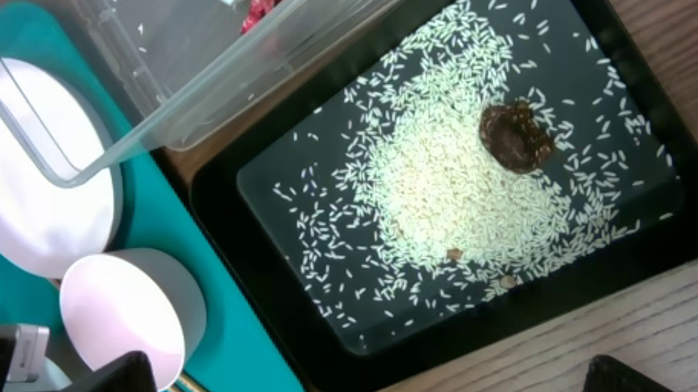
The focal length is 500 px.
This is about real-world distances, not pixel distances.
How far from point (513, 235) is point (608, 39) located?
0.396 feet

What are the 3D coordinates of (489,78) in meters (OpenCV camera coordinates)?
(0.080, -0.067, 0.282)

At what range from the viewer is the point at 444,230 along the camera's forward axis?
0.314m

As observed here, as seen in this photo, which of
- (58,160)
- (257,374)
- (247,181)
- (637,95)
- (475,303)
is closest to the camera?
(637,95)

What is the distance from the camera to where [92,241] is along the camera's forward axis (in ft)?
1.412

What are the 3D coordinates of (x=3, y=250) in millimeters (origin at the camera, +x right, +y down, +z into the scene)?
(-312, 49, 457)

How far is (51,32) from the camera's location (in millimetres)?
380

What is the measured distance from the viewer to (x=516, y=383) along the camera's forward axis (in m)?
0.330

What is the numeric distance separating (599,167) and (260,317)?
257mm

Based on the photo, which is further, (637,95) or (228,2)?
(228,2)

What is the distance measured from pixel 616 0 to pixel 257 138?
0.226 metres

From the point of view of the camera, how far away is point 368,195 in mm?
330

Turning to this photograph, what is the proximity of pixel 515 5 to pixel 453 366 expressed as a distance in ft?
0.778

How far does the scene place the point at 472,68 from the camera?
11.17 inches

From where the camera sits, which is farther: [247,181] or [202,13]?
[247,181]

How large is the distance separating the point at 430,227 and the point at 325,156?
0.277 feet

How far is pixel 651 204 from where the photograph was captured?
0.268 metres

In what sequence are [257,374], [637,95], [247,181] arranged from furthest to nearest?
[257,374]
[247,181]
[637,95]

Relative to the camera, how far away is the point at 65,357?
1.545ft

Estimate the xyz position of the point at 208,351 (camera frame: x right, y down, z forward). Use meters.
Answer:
(-0.119, 0.132, 0.426)

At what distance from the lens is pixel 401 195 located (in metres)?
0.319

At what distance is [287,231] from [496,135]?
0.550ft

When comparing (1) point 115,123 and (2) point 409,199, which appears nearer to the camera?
(2) point 409,199
